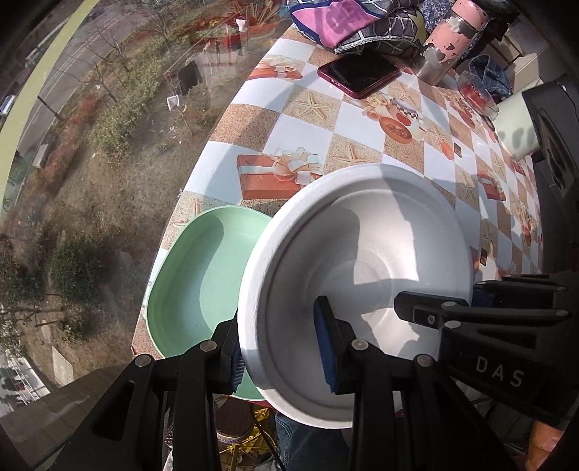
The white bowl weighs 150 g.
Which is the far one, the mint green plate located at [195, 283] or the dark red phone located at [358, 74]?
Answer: the dark red phone
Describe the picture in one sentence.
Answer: A black gripper is at a white bowl over a table with a patterned checked cloth, with a green plate, a phone and other items on it and a view of the ground outside to the left.
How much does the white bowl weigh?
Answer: 150 g
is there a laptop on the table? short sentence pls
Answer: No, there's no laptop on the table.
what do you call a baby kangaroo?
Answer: A joey
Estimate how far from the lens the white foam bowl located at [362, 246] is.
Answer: 5.0 inches
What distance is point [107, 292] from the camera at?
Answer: 29.7 inches
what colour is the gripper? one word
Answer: Black
